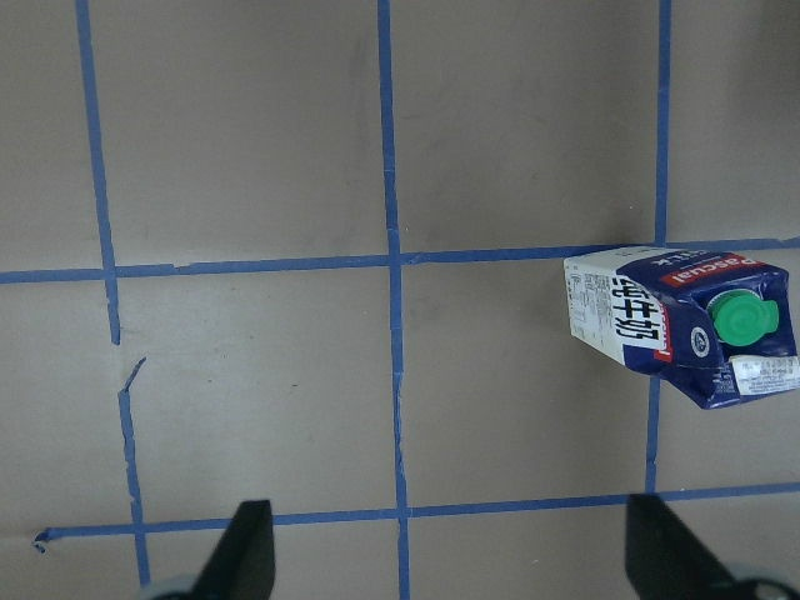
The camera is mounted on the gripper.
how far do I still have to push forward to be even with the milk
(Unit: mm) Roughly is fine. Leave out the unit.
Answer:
200
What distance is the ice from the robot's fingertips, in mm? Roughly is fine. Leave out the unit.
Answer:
Not in frame
